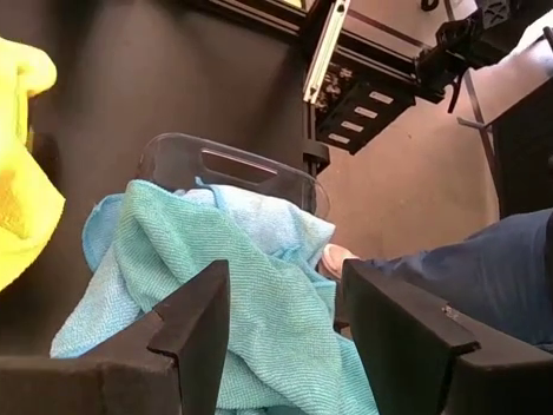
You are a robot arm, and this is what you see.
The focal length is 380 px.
the blue towel at (x=158, y=234) L-R distance from jaws ... Left: 6.6 cm
the blue towel at (x=158, y=234) forward distance from tips along the gripper's axis ... 11.8 cm
